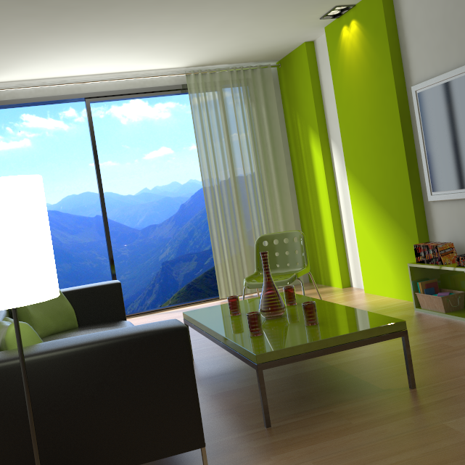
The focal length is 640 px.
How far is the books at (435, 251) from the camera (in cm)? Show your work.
Endpoints: (414, 253), (456, 253)
Real size ≈ 31.8 cm
Apparent size = 456 − 414 = 42 px
Depth = focal length × real size ÷ apparent size = 640 × 31.8 ÷ 42 = 484.6 cm
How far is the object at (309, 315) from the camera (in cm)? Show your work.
Endpoints: (308, 301), (312, 326)
Real size ≈ 13.7 cm
Apparent size = √((312 − 308)² + (326 − 301)²) = 25 px
Depth = focal length × real size ÷ apparent size = 640 × 13.7 ÷ 25 = 350.7 cm
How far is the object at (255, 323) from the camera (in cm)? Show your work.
Endpoints: (253, 311), (257, 336)
Real size ≈ 13.7 cm
Apparent size = √((257 − 253)² + (336 − 311)²) = 25 px
Depth = focal length × real size ÷ apparent size = 640 × 13.7 ÷ 25 = 350.7 cm
